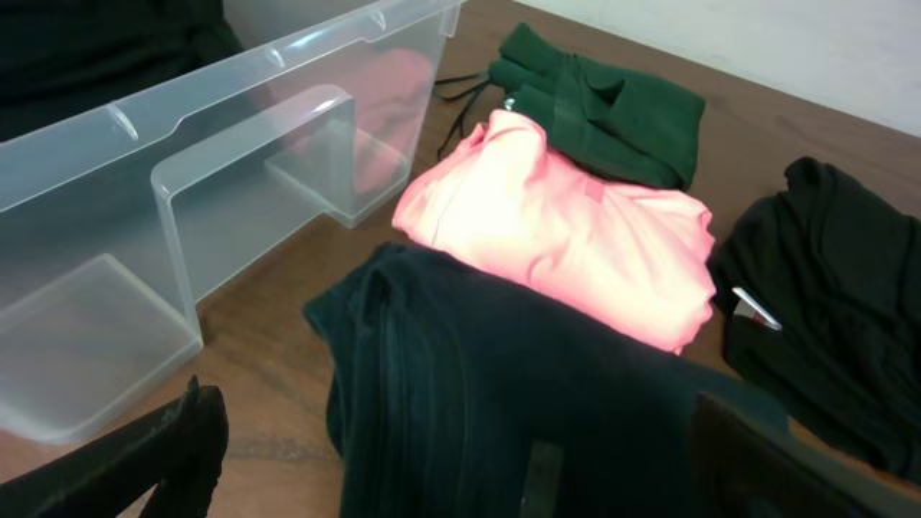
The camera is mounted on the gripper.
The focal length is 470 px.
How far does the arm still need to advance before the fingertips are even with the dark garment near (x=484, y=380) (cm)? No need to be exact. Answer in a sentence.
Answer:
The along-axis distance from the fingertips to the dark garment near (x=484, y=380) works out to 7 cm.
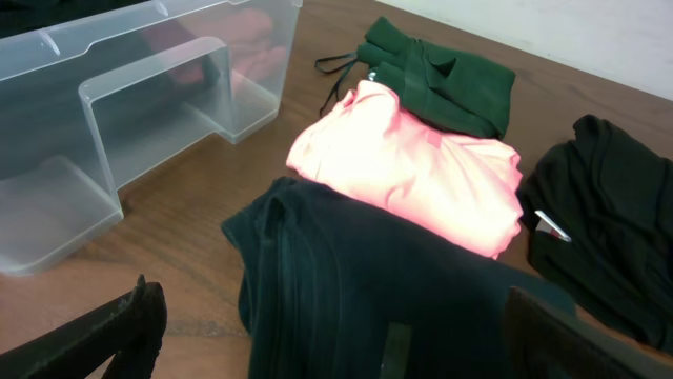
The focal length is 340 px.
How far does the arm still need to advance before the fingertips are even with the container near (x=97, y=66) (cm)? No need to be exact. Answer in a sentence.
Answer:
The along-axis distance from the fingertips to the container near (x=97, y=66) works out to 11 cm.
